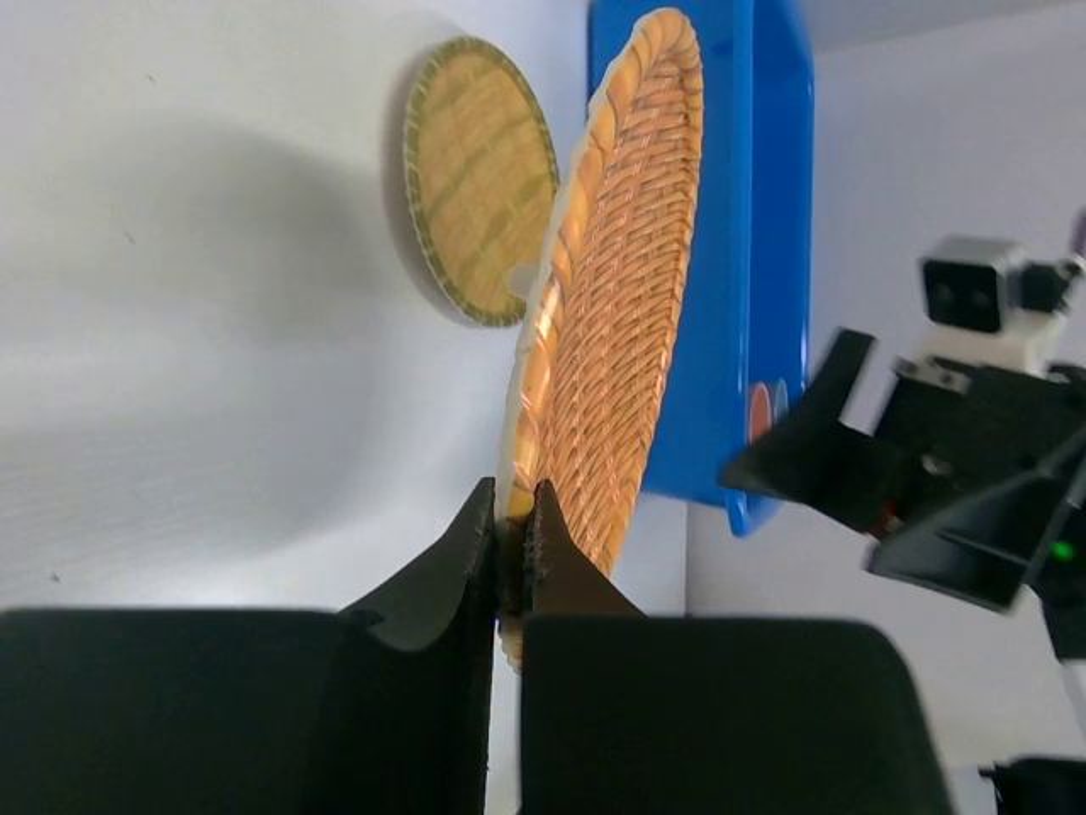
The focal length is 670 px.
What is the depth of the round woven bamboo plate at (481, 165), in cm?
41.3
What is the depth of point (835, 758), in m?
0.030
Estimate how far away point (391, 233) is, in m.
0.374
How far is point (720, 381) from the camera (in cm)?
52.6
